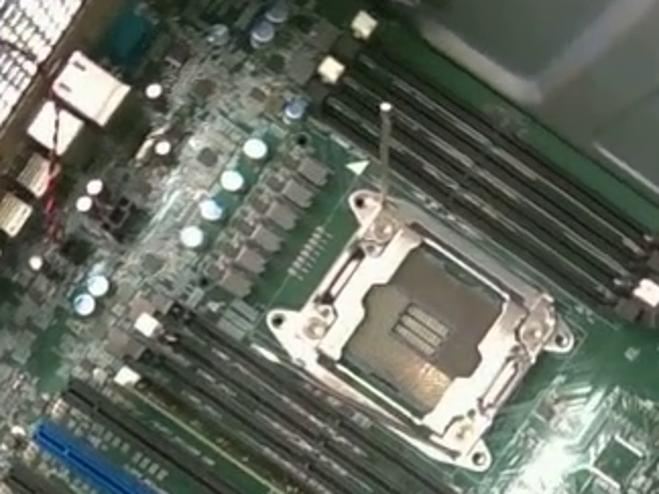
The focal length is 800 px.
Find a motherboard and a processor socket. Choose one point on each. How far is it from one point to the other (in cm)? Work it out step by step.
Motherboard: at (320, 328), depth ~ 30.7 cm
Processor socket: at (420, 328), depth ~ 31.1 cm
Gap in the image plane ~ 3.9 cm
Depth gap = 31.1 - 30.7 = 0.4 cm
Total distance = sqrt(gap in the image plane**2 + depth gap**2) = sqrt(3.9**2 + 0.4**2) = 3.9 cm
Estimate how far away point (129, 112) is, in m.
0.298
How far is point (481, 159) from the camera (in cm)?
30.6
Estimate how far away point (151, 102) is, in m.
0.312
